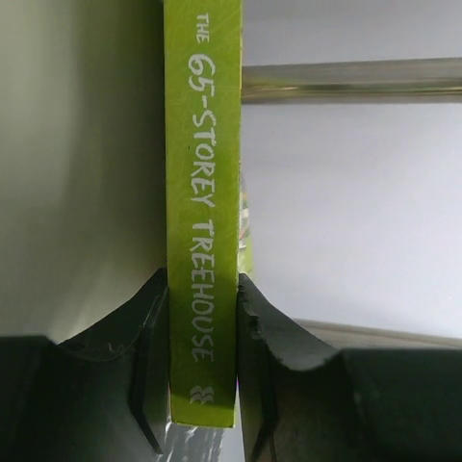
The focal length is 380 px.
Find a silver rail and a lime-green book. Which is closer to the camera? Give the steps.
Silver rail: pixel (449, 79), depth ≈ 19.2 cm
Lime-green book: pixel (202, 28), depth ≈ 10.6 cm
Compare the depths: 10.6 < 19.2
Closer to the camera: lime-green book
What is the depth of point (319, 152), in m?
0.40
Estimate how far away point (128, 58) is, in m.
0.15
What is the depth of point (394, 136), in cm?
35.9
